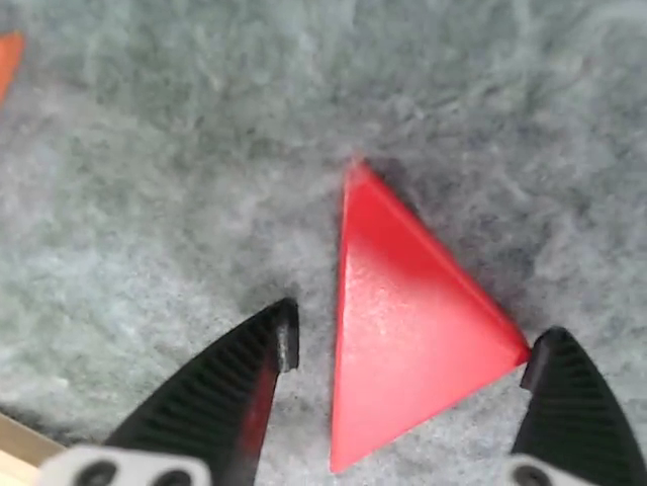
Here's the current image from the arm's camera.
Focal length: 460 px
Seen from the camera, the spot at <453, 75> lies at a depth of 8.7 centimetres.
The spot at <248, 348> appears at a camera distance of 10.2 centimetres.
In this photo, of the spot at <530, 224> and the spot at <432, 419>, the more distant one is the spot at <432, 419>.
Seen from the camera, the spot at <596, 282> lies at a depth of 11.0 centimetres.
